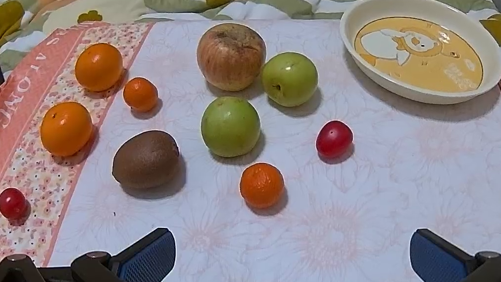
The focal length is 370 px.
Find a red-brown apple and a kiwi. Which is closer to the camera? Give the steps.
Red-brown apple: at (230, 64), depth ≈ 34.4 cm
Kiwi: at (145, 159), depth ≈ 29.0 cm
Depths: 29.0 < 34.4
Answer: kiwi
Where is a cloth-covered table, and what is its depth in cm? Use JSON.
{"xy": [383, 236], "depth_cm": 28.3}
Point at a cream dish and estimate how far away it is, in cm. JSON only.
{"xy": [424, 53], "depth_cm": 42.1}
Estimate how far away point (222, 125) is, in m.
0.306
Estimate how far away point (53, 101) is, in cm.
38.6
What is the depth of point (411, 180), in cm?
31.7
